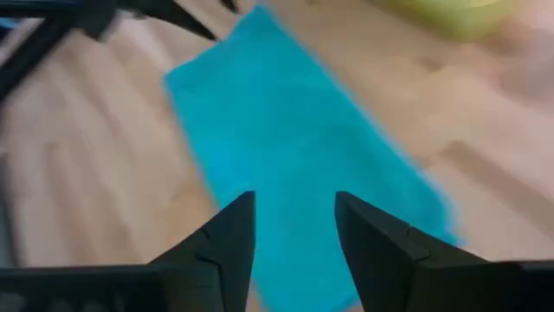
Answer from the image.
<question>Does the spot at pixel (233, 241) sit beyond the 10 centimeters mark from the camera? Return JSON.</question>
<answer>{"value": false}</answer>
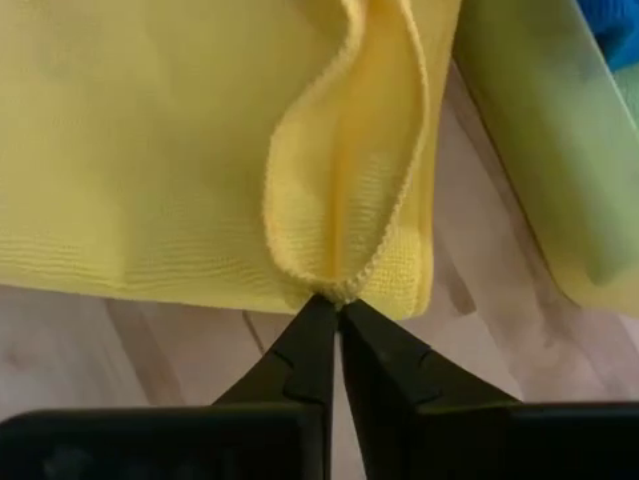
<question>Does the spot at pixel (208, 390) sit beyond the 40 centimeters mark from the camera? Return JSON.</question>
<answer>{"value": false}</answer>
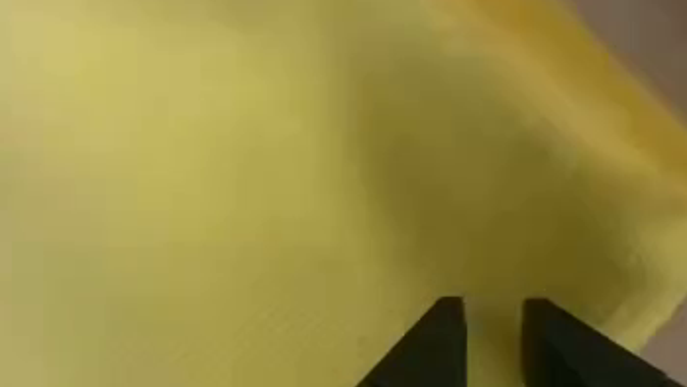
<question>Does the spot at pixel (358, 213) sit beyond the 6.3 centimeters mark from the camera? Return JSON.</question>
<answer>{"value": true}</answer>
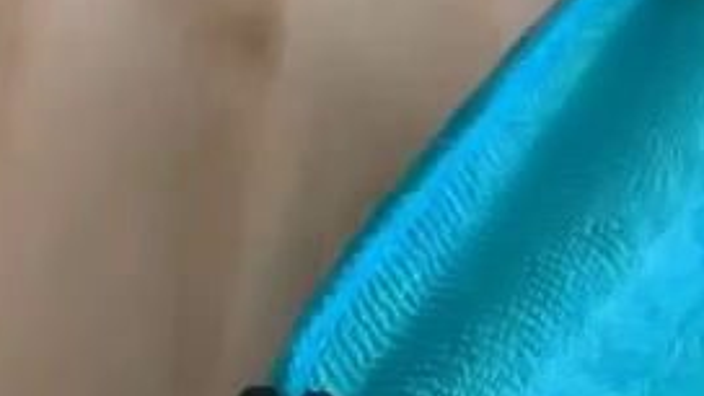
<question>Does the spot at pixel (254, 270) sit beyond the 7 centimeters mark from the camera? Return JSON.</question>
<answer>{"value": true}</answer>
